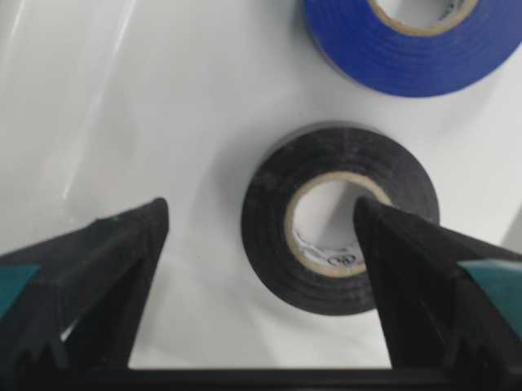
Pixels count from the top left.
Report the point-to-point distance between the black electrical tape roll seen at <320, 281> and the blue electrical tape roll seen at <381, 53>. 7.9 cm
